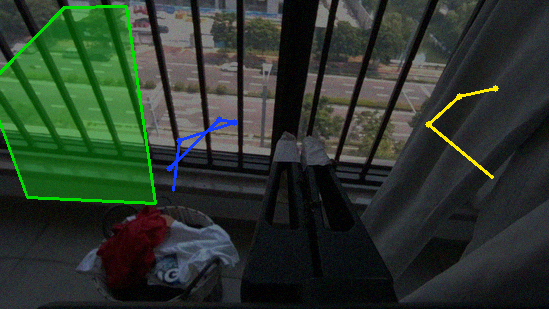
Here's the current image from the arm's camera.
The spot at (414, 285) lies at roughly 1122 millimeters from the camera.
